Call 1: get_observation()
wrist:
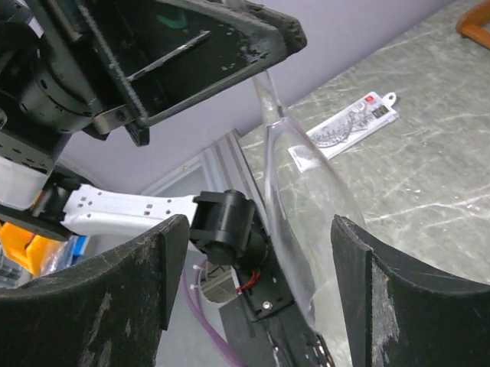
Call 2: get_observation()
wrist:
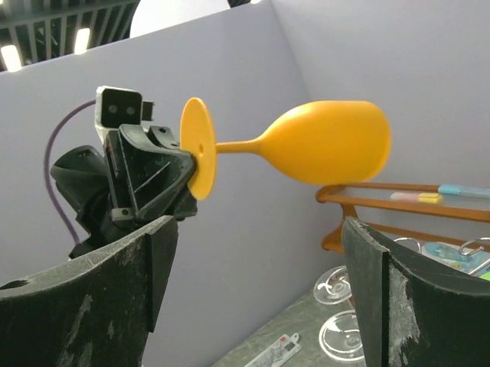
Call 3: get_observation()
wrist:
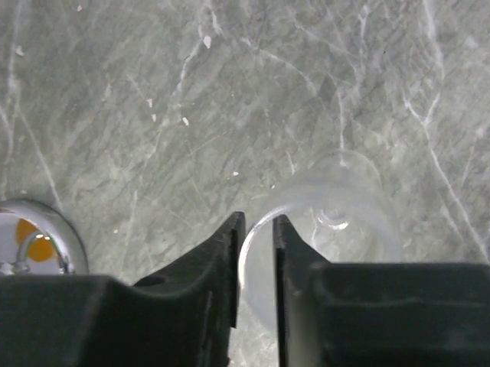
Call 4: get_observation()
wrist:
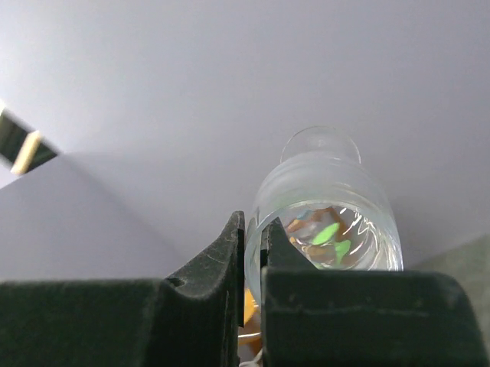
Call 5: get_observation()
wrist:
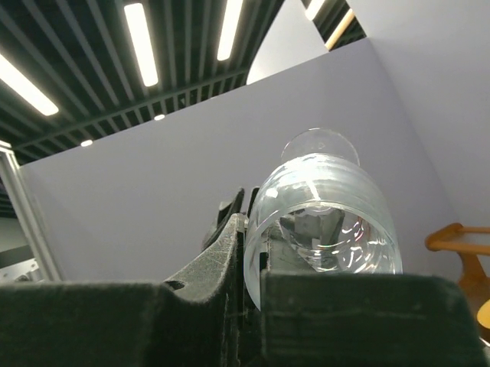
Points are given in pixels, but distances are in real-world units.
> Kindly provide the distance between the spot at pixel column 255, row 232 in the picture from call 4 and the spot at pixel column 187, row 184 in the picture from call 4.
approx 84.9 cm
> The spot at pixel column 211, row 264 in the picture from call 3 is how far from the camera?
Approximately 8.8 cm.
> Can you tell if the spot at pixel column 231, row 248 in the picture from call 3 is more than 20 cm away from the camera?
no
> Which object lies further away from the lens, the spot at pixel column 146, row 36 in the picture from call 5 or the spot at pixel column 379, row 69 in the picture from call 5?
The spot at pixel column 146, row 36 in the picture from call 5 is the farther one.
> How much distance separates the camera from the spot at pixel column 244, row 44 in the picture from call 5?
Depth: 340.9 cm.
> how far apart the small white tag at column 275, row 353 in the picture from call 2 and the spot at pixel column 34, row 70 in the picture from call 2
Straight line: 88.6 cm.
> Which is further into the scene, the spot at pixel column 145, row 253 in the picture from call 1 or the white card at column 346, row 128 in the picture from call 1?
The farther one is the white card at column 346, row 128 in the picture from call 1.
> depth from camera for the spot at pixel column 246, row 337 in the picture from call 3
It's about 31.4 cm away.
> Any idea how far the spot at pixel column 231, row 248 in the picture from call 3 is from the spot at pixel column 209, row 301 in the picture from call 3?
Roughly 3.7 cm in a straight line.
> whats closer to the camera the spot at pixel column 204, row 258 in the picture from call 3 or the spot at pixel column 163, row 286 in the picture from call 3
I'd say the spot at pixel column 163, row 286 in the picture from call 3.
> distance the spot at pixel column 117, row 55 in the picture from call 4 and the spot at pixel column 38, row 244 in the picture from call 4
Around 52.7 cm.
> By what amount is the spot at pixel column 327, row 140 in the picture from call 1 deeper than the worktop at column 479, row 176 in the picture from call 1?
It's 15.9 cm farther away.
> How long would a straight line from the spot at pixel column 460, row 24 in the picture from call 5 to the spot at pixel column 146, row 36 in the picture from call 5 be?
242.6 cm
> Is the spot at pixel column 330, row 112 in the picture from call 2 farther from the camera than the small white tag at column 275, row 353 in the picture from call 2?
no
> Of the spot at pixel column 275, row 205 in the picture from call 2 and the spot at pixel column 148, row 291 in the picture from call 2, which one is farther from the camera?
The spot at pixel column 275, row 205 in the picture from call 2, it's more distant.
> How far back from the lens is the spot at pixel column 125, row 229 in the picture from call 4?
The depth is 106.9 cm.
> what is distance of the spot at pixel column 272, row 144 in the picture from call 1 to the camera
Approximately 15.4 cm.
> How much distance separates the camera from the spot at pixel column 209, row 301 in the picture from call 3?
Depth: 6.9 cm.
